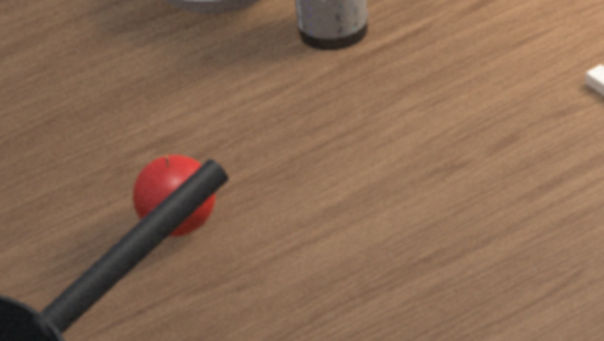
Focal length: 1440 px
Query: Determine whether the spot at pixel <7, 304> is positioned farther from the camera than the spot at pixel <567, 116>.
Result: No.
Query: Determine whether the spot at pixel <543, 187> is positioned farther from the camera than the spot at pixel <243, 38>.
Result: No.
Query: Could you estimate how far the spot at pixel <78, 173> is from the camera?
Result: 1.27 metres.
Query: What's the distance to the spot at pixel <299, 294> from the camera position?
Result: 1.13 metres.
